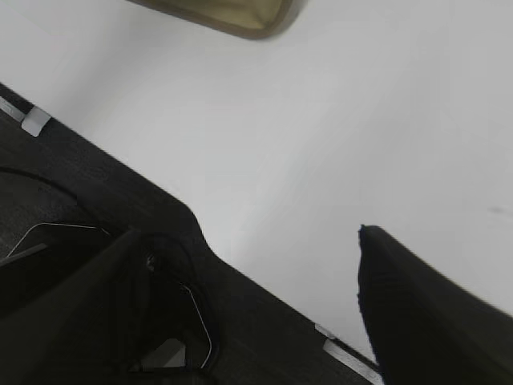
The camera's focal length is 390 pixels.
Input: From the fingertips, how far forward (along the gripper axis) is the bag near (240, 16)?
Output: 0.343 metres
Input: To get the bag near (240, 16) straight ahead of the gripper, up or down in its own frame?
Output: up
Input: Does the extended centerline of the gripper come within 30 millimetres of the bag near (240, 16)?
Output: no
